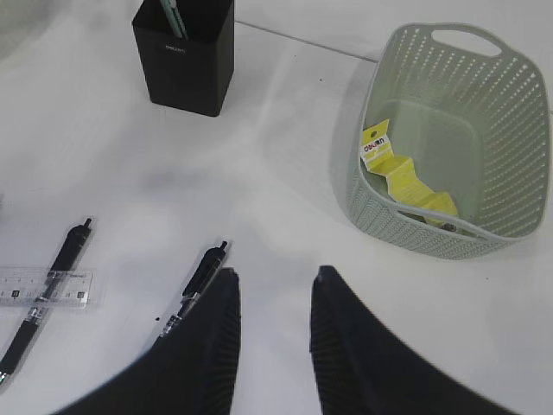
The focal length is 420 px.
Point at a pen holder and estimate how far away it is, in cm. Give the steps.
Location: (187, 73)
Endpoints: (140, 58), (233, 58)
Apparent size = 233 − 140 = 93 px
Actual size ≈ 9.4 cm
Depth = focal length × actual size / apparent size = 420 × 9.4 / 93 = 42.5 cm
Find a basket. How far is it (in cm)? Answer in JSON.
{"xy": [467, 111], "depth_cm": 46.6}
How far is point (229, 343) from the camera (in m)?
0.10
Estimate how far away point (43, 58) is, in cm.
46.5
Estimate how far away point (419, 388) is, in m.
0.07
